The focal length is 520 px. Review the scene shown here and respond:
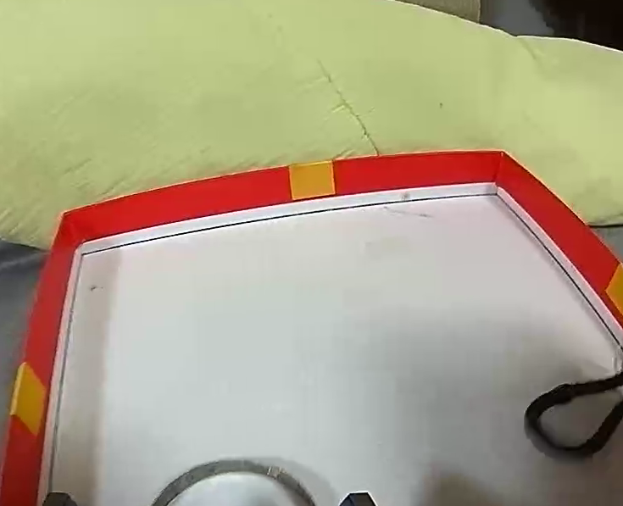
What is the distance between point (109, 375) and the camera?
20.6 cm

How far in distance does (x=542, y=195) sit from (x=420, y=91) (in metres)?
0.09

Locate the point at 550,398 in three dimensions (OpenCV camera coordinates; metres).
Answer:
(0.097, 0.051, 0.186)

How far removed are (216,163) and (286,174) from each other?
38mm

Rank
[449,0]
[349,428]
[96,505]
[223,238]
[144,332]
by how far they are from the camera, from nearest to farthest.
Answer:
[96,505]
[349,428]
[144,332]
[223,238]
[449,0]

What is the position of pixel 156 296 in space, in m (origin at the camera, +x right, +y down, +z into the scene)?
(-0.075, 0.020, 0.244)

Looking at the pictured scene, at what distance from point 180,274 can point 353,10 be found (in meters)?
0.19

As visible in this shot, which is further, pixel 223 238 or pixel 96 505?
pixel 223 238

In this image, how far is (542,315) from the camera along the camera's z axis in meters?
0.23

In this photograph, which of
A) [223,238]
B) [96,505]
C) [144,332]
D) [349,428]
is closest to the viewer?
[96,505]

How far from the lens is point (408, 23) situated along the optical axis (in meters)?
0.31

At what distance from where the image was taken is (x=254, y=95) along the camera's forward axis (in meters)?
0.27

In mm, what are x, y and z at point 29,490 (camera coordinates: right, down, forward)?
(-97, 80, 147)

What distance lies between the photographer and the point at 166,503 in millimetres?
156

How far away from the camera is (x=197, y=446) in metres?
0.18

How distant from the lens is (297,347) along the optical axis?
0.21 meters

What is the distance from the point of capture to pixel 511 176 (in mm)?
301

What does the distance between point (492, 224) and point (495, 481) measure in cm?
16.4

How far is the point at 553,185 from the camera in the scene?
31.5cm

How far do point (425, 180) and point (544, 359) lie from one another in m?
0.14

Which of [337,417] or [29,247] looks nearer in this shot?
[337,417]

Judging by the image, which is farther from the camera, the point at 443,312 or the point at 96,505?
the point at 443,312

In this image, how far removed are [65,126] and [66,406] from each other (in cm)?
14.5
